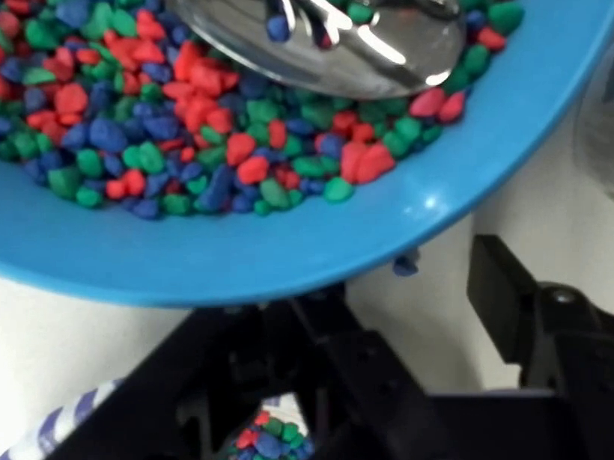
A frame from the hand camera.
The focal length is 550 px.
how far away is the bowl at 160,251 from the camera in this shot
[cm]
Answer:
Approximately 11.4 cm.
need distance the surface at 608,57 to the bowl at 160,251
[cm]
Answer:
Approximately 14.8 cm.
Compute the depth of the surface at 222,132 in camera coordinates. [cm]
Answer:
Approximately 12.6 cm.
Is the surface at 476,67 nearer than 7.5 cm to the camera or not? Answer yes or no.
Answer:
No.
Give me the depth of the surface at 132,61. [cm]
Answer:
Approximately 13.0 cm.
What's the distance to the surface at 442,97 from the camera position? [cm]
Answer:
Approximately 12.1 cm.
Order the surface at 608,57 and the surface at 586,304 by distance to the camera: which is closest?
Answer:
The surface at 586,304.
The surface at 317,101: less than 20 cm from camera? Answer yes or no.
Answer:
Yes.
